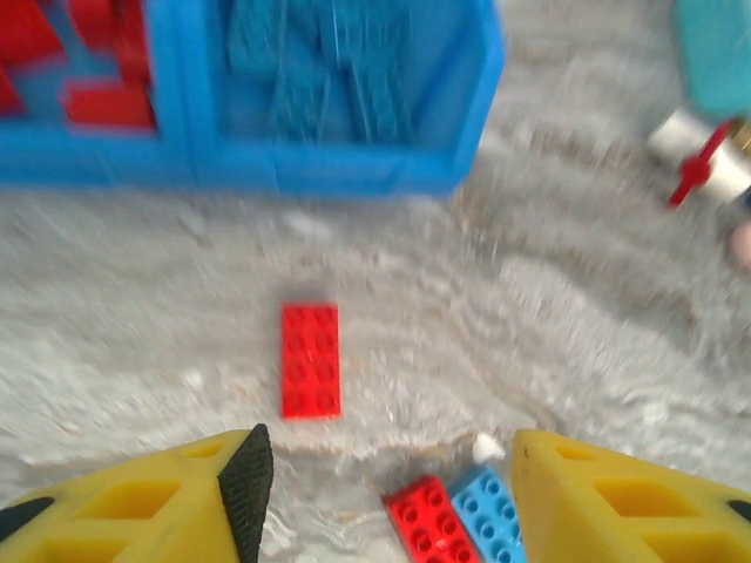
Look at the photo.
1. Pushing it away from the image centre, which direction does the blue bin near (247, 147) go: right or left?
left
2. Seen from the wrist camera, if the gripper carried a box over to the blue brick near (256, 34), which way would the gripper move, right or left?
left
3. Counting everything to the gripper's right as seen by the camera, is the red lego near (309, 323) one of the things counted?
no
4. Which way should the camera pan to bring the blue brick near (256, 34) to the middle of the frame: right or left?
left
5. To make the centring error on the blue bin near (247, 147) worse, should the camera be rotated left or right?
right
